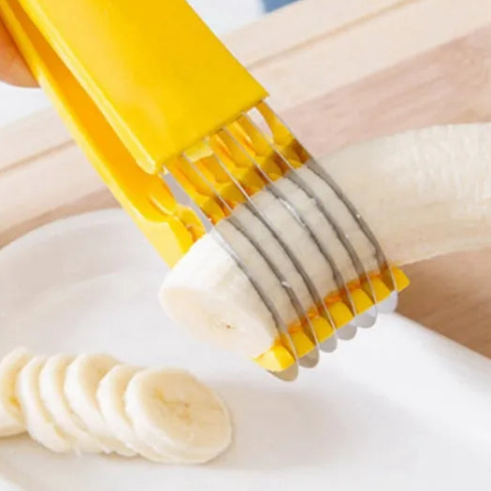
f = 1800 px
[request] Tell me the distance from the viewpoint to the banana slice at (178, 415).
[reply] 51.2 cm.
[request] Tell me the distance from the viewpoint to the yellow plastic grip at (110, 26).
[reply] 45.8 cm.
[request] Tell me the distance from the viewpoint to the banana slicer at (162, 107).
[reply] 45.1 cm.
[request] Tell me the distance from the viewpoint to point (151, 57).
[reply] 45.3 cm.
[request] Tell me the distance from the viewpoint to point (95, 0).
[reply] 46.3 cm.
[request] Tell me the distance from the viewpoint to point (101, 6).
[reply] 46.1 cm.
